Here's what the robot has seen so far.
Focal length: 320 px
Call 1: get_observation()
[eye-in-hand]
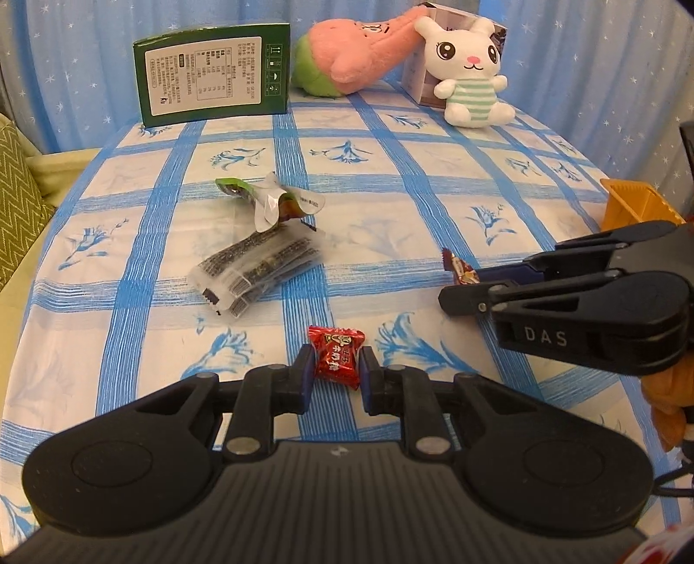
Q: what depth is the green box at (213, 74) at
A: 0.325 m
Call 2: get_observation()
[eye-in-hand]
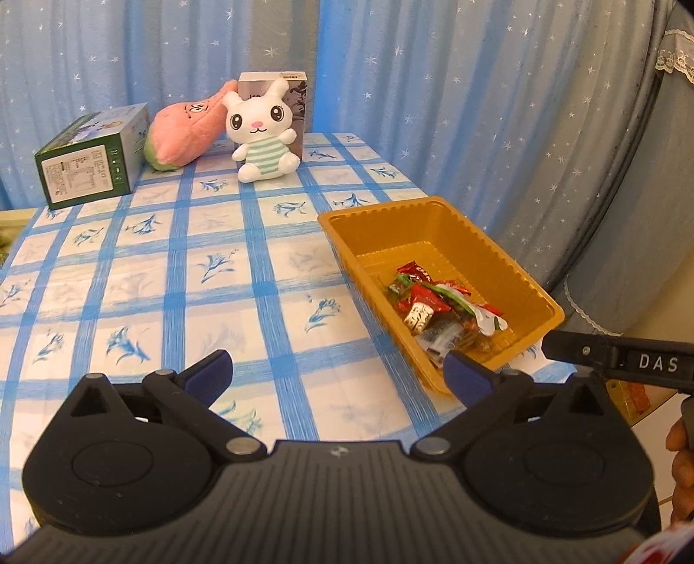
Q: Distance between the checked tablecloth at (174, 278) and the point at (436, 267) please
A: 0.362 m
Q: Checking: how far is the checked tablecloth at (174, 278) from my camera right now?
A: 0.381 m
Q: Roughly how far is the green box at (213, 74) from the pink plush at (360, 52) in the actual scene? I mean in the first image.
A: 0.206 m
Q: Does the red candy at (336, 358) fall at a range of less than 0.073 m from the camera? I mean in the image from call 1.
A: No
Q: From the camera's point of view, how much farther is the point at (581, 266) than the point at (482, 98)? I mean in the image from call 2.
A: 0.245 m
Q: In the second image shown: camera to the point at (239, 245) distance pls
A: 0.440 m
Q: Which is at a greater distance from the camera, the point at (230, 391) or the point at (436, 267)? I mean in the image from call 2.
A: The point at (436, 267)
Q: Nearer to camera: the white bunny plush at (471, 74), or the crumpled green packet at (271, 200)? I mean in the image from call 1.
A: The crumpled green packet
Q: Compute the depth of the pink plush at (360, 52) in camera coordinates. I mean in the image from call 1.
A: 0.382 m
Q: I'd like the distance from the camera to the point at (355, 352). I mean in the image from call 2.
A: 0.339 m
